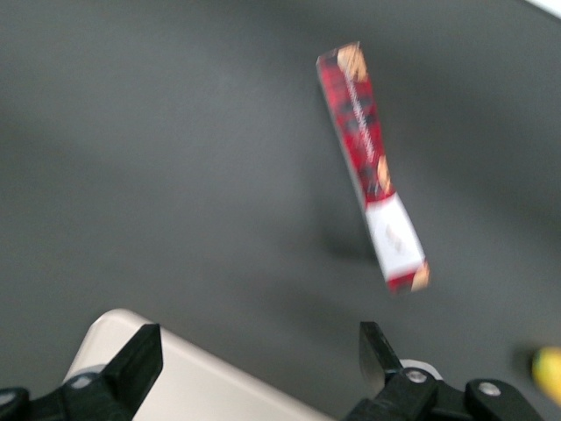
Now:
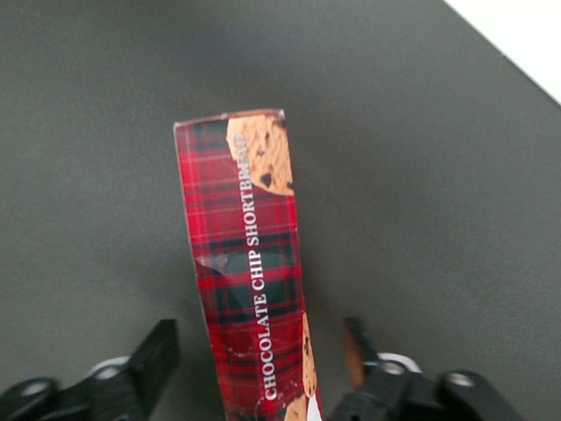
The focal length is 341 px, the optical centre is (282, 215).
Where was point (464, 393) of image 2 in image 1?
on the gripper
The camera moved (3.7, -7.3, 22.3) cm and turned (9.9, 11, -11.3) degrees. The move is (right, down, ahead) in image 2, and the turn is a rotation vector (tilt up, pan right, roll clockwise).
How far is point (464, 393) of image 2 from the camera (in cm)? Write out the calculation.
Match in image 1: it moves with the camera, so can't triangulate
Estimated depth ≈ 9.3 cm
